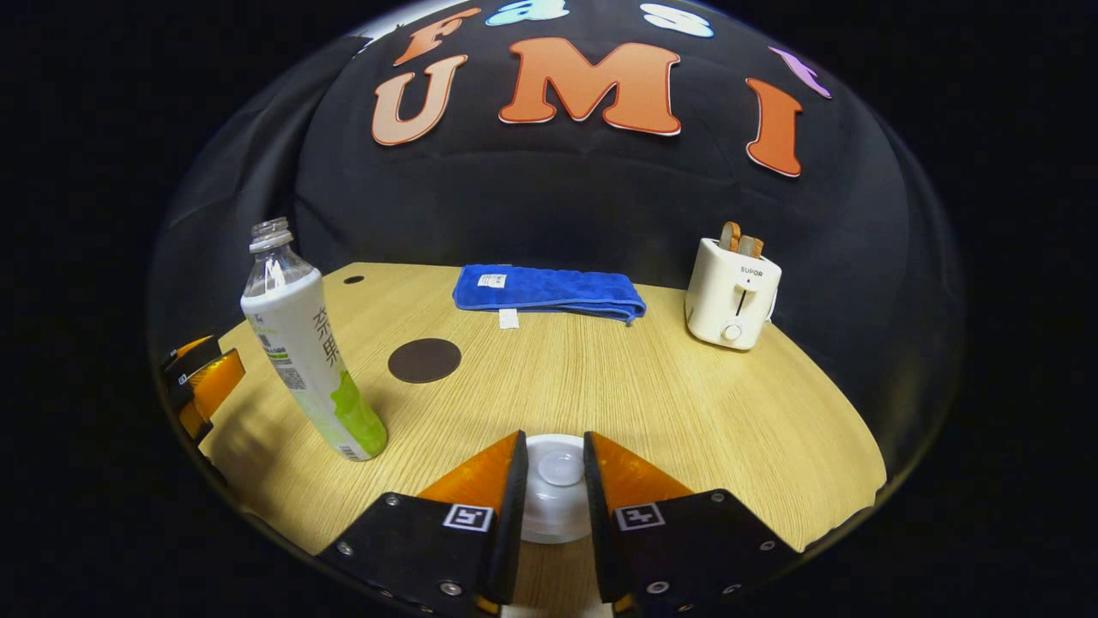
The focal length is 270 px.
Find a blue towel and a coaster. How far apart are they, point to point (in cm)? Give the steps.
Blue towel: pixel (493, 288), depth ≈ 51.2 cm
Coaster: pixel (425, 359), depth ≈ 32.2 cm
Difference across the image ≈ 13.2 cm
Depth difference = 51.2 − 32.2 = 19.0 cm
Straight-line distance = √(difference across the image² + depth difference²) = √(13.2² + 19.0²) = 23.1 cm
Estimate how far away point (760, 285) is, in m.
0.336
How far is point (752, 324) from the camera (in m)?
0.368
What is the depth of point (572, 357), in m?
0.366
